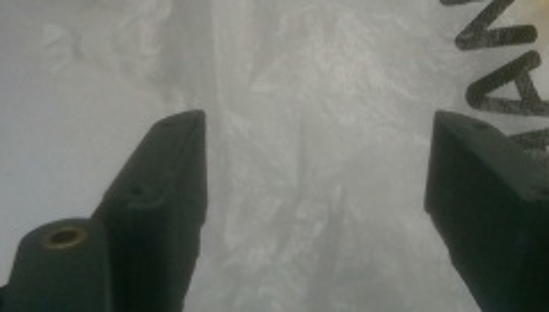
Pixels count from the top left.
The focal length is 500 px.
Between pixel column 89, row 74 and pixel column 130, row 194, the nearer to the camera turns out to be pixel column 130, row 194.
The distance between the lens and pixel column 42, row 251 is 66 mm.
Of the two, pixel column 153, row 242 and pixel column 374, row 10, the farther is pixel column 374, row 10.
The z-distance from the camera to pixel column 326, row 146 is 166 mm.
